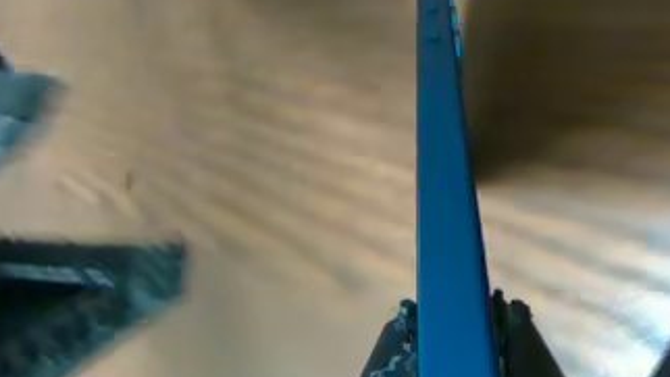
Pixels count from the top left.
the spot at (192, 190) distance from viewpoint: 34.8 centimeters
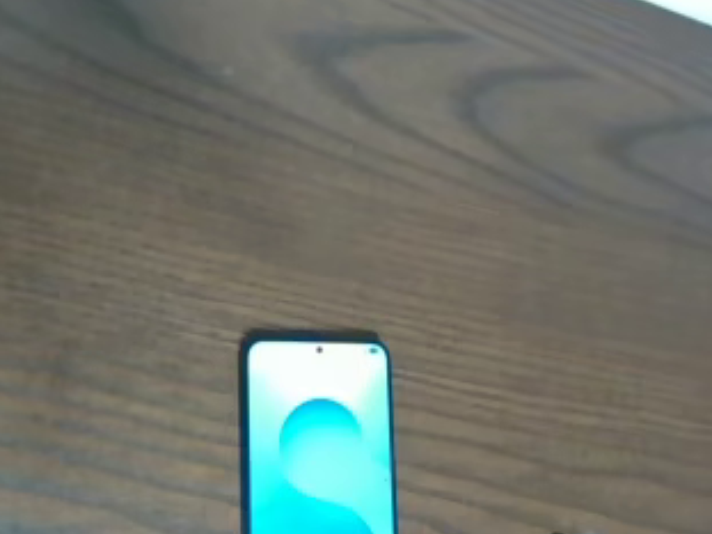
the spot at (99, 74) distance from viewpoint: 33.0 centimeters
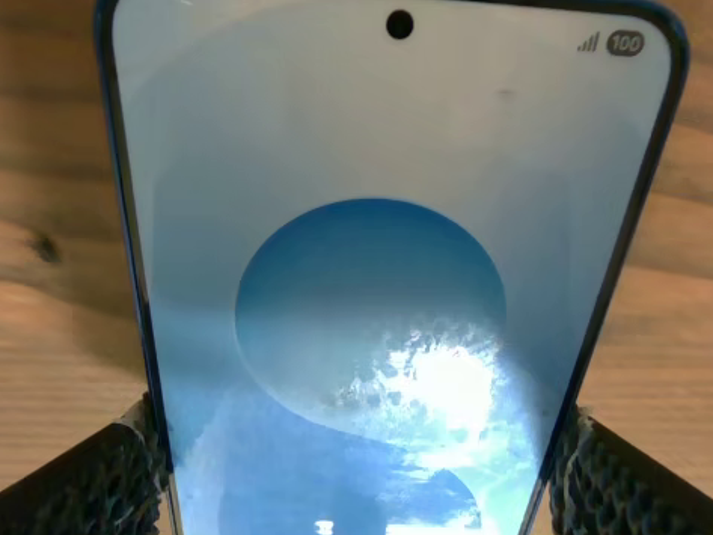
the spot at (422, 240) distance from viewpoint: 7.3 centimeters
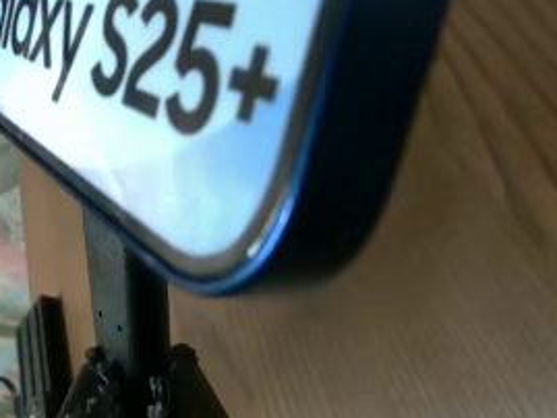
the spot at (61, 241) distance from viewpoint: 66.3 centimeters
